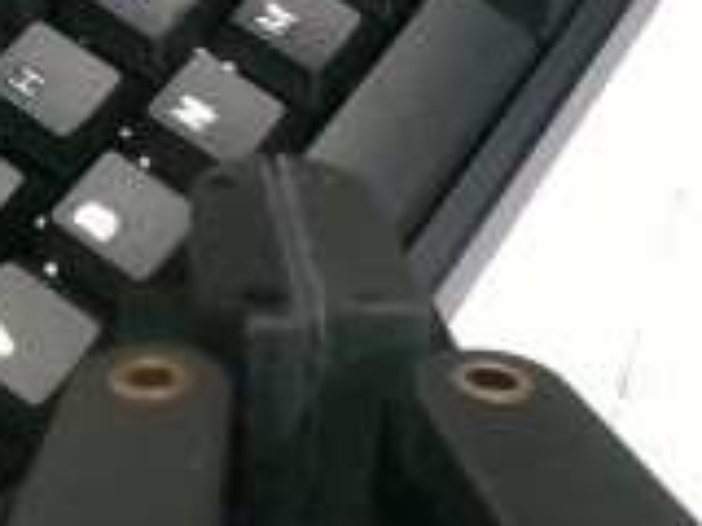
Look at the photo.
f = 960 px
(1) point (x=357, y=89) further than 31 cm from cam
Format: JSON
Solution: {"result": false}
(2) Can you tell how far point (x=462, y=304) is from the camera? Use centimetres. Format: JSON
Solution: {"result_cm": 13.6}
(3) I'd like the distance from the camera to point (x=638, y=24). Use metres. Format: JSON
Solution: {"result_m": 0.165}
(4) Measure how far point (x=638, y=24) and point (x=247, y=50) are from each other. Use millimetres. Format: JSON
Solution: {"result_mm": 71}
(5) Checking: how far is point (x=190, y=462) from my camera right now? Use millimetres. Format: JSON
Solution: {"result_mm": 67}
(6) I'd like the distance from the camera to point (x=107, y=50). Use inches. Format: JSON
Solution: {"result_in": 4.9}
